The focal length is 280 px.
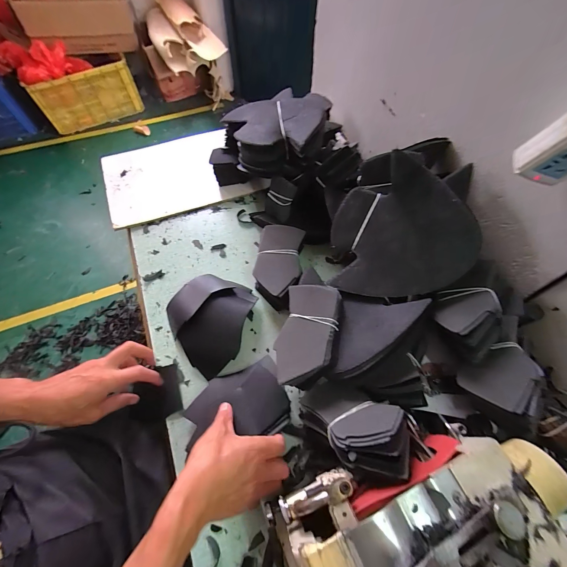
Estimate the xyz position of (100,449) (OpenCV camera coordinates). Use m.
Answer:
(-0.243, 0.220, 0.373)

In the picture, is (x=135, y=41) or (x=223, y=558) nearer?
(x=223, y=558)

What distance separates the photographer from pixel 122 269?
1334 mm

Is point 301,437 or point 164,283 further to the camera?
point 164,283

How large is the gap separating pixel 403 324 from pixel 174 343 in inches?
13.59

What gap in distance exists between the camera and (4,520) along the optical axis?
258 mm

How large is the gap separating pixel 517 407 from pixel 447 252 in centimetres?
18.9

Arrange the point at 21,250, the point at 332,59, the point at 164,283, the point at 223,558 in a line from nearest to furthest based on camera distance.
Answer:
the point at 223,558 → the point at 164,283 → the point at 332,59 → the point at 21,250

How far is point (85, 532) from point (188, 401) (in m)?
0.161

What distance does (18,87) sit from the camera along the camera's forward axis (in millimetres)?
1456

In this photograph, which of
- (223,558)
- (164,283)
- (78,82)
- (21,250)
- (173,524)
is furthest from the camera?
(78,82)

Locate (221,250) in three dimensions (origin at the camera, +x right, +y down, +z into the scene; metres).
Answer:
(-0.118, -0.063, 0.535)

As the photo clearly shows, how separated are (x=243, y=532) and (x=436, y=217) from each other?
1.550 feet

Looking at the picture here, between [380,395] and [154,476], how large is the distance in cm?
32.1

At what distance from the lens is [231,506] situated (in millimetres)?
296

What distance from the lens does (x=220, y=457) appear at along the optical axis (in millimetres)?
298

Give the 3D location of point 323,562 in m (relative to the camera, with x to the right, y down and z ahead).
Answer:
(0.034, 0.233, 0.234)

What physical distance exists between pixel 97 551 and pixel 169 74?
82.46 inches

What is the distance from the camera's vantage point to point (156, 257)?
20.59 inches

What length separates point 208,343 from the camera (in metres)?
0.446

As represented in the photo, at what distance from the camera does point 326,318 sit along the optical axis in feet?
1.289

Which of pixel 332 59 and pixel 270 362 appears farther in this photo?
pixel 332 59

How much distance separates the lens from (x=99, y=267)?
134.4 cm
